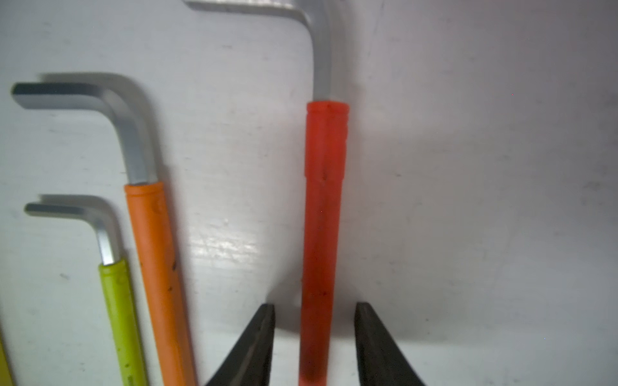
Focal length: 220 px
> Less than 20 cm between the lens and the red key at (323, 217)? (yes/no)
yes
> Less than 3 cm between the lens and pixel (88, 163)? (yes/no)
no
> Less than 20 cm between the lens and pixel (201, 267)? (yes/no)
yes
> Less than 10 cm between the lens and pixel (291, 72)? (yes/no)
yes
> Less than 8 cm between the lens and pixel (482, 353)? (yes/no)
no
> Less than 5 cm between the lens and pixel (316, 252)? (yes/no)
no
